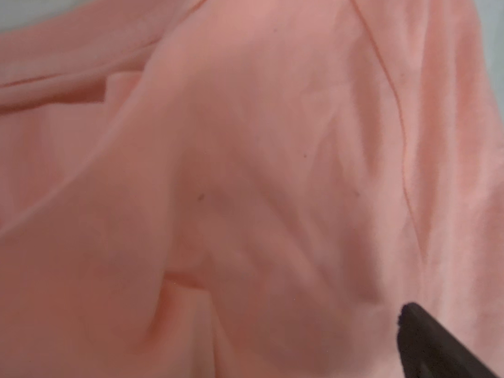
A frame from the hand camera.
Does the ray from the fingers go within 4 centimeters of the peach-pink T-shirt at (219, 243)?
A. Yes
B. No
A
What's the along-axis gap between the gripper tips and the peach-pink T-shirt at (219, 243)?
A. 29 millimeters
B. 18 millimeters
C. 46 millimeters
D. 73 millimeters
B
